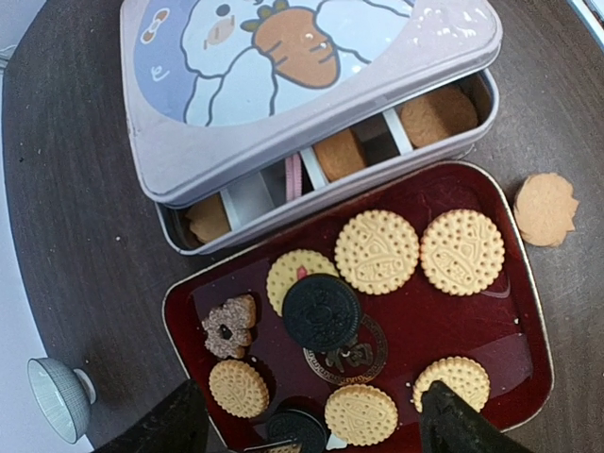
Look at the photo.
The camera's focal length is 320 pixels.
Point (528, 317) appears at a camera distance of 15 cm.
Point (521, 148) sits 15 cm from the camera.
Point (511, 330) lies at roughly 16 cm from the camera.
The extra depth of point (507, 322) over point (349, 11) is 5 cm.
Looking through the camera, point (346, 205) is about 17 cm away.
The camera's distance to point (94, 405) comes out to 31 cm.
A string stretched from point (511, 330) to point (521, 148) would measure 11 cm.
The vector from point (94, 405) to point (528, 317) has a length of 47 cm.
